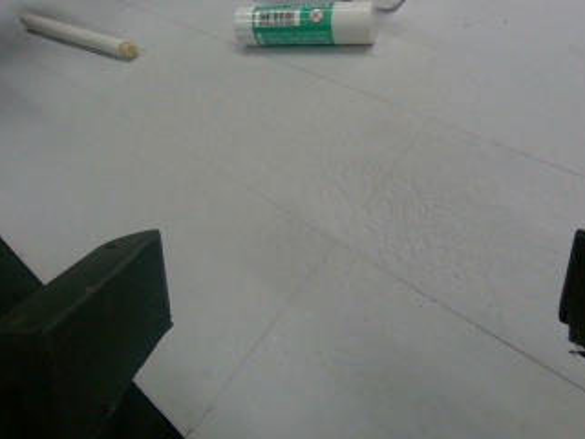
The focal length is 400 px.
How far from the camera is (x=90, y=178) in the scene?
26.7cm

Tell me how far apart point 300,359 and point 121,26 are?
1.063 ft

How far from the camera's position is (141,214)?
9.48 inches

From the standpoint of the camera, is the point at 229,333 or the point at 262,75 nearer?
the point at 229,333

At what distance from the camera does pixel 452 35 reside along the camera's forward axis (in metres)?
0.25

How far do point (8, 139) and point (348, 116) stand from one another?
25.2 cm

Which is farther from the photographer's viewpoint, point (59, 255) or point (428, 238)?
point (59, 255)

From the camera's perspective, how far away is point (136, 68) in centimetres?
31.5

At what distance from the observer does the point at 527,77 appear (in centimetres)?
22.0

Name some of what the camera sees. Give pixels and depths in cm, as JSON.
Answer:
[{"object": "thin white pen", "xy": [77, 33], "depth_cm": 34.4}]

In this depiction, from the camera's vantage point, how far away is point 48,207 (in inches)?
10.37

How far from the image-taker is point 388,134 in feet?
0.74

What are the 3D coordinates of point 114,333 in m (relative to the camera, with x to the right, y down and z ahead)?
(-0.031, 0.020, 0.073)

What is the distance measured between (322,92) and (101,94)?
17.2 centimetres

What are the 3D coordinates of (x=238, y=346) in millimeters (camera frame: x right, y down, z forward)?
(-25, 59, 187)

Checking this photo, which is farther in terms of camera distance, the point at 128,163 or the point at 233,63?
the point at 233,63

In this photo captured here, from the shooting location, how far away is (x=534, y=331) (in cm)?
15.6

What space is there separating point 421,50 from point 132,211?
0.21 metres
